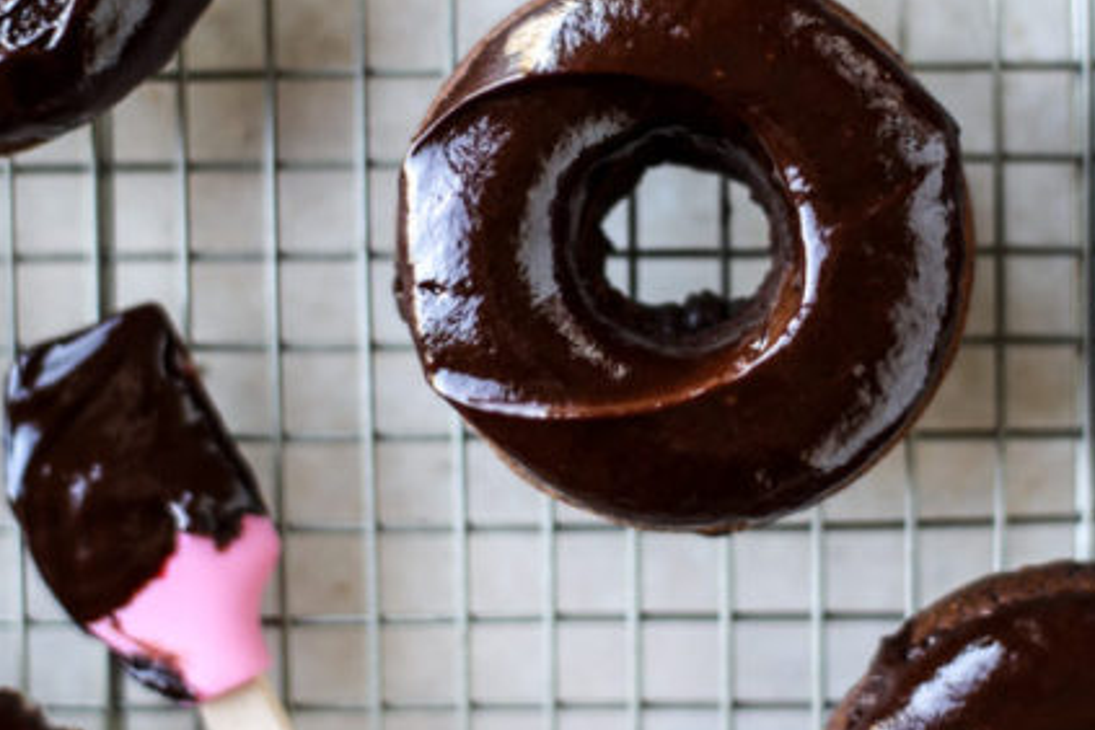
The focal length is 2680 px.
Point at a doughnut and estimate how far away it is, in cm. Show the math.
Pixel: (697, 355)
Endpoints: (423, 122), (946, 366)
Span in the image = √((946 - 423)² + (366 - 122)²) = 577 px
Physical span ≈ 7.9 cm
Distance from the camera = focal length × physical span / span in the image = 2680 × 7.9 / 577 = 36.7 cm
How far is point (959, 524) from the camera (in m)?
0.410
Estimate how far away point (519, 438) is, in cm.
36.5
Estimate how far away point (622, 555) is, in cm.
41.2
